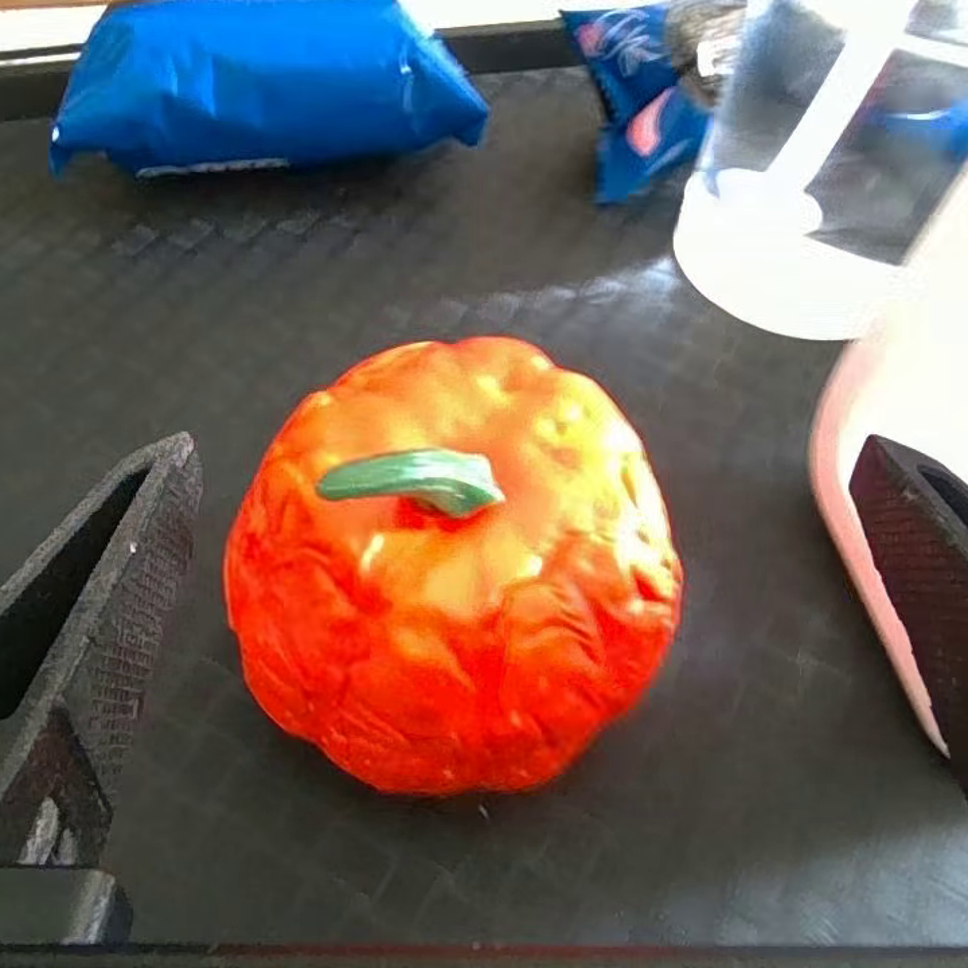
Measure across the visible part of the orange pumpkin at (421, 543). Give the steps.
Actual span ≈ 7.2 cm
Endpoints: (271, 441), (642, 694)
Apparent span = √((642 − 271)² + (694 − 441)²) = 449 px
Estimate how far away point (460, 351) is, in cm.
14.9
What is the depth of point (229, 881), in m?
0.148
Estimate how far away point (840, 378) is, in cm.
18.7
